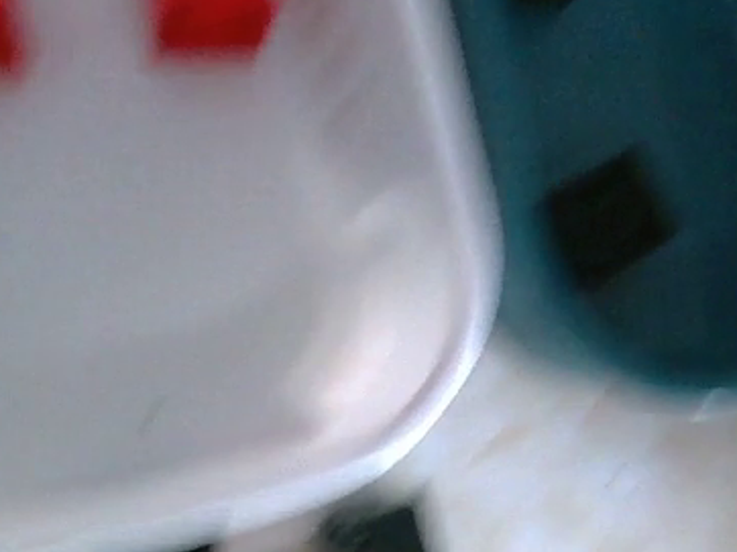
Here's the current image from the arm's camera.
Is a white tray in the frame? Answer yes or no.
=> yes
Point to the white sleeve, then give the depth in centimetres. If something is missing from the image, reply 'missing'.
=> missing
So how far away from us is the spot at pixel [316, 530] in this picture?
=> 22.3 cm
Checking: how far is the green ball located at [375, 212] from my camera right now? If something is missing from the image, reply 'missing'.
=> missing
